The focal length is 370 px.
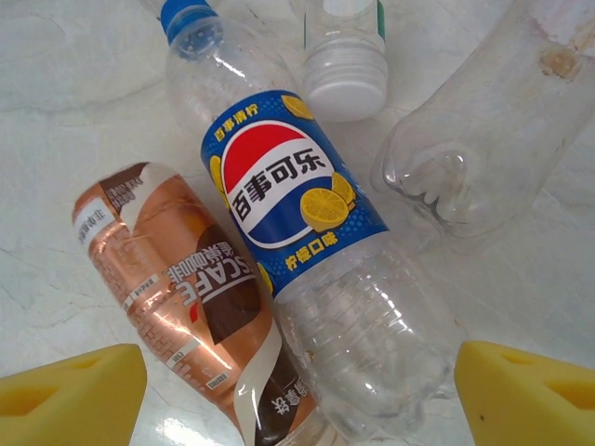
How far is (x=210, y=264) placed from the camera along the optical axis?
0.156 meters

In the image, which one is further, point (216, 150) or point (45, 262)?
point (45, 262)

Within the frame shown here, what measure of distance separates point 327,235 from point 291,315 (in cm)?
3.4

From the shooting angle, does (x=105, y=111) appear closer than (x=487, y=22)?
No

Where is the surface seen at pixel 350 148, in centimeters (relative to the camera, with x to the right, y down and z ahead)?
(3.1, -4.1, 19.8)

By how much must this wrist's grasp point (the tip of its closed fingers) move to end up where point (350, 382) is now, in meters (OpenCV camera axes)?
(0.018, 0.020, 0.033)

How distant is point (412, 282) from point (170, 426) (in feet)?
0.502

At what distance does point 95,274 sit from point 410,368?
197mm

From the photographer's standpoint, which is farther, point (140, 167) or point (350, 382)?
point (140, 167)

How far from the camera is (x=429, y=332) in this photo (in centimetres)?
12.5

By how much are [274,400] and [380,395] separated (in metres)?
0.047

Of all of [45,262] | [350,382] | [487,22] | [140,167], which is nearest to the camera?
[350,382]

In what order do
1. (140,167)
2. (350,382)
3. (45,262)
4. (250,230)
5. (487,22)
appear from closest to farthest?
(350,382), (250,230), (140,167), (487,22), (45,262)

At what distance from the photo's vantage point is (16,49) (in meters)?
0.296

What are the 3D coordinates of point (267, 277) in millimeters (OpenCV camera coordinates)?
(-10, 21, 145)

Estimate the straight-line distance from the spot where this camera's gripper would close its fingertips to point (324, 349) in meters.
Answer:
0.039

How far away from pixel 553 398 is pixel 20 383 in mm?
98

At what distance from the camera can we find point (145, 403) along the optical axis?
202 mm

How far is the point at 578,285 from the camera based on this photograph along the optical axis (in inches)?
6.17

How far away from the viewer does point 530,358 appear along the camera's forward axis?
3.06 inches

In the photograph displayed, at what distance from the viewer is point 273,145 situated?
14.5cm

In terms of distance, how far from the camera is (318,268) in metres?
0.130

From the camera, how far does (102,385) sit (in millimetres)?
75

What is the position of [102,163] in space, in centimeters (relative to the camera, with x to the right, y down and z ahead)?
(-12.9, -4.1, 24.6)

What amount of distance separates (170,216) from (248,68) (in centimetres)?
7.5

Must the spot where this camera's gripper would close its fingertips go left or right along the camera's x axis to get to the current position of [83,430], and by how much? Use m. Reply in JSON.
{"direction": "left", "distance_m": 0.041}

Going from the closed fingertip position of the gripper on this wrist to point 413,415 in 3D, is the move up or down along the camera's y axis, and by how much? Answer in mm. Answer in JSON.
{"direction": "down", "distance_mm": 31}
